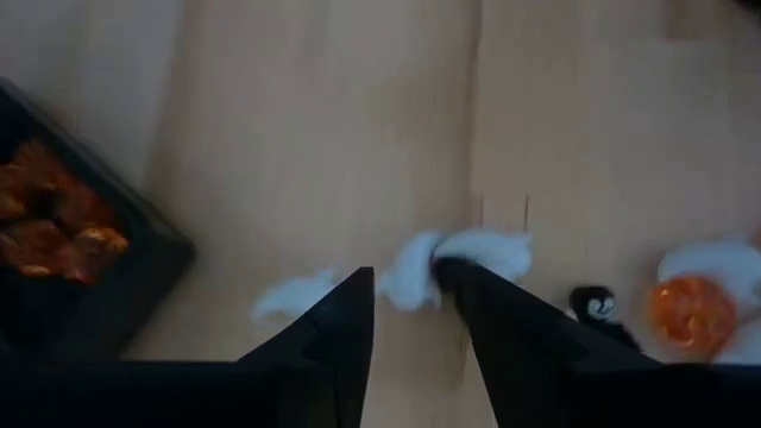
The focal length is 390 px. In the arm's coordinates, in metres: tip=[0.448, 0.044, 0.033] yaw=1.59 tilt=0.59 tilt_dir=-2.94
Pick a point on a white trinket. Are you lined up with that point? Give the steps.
White trinket: pixel (415, 272)
Spot straight below the gripper: (421, 284)
Error right in the image ≈ -0.002 m
Error up in the image ≈ 0.004 m
Image right, in the arm's axes = (cos(yaw), sin(yaw)) = (cos(1.59), sin(1.59)) = (-0.019, 1.000)
Image up, in the arm's axes = (-sin(yaw), cos(yaw)) = (-1.000, -0.019)
Move = error right · image right + error up · image up = -0.002 · (-0.019, 1.000) + 0.004 · (-1.000, -0.019) = (-0.004, -0.002) m
Target = tip + move = (0.448, 0.044) + (-0.004, -0.002) = (0.444, 0.042) m
Length of the move = √((-0.004)² + (-0.002)²) = 0.004 m
Lined up (within 0.02 m)? 0.004 < 0.02, so yes
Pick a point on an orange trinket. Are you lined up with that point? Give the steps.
Orange trinket: pixel (687, 312)
Spot straight below the gripper: (421, 284)
Error right in the image ≈ 0.086 m
Error up in the image ≈ -0.010 m
Image right, in the arm's axes = (cos(yaw), sin(yaw)) = (cos(1.59), sin(1.59)) = (-0.019, 1.000)
Image up, in the arm's axes = (-sin(yaw), cos(yaw)) = (-1.000, -0.019)
Move = error right · image right + error up · image up = 0.086 · (-0.019, 1.000) + (-0.010) · (-1.000, -0.019) = (0.008, 0.086) m
Target = tip + move = (0.448, 0.044) + (0.008, 0.086) = (0.456, 0.130) m
Length of the move = √(0.008² + 0.086²) = 0.086 m
Lined up (within 0.02 m)? 0.086 ≥ 0.02, so no
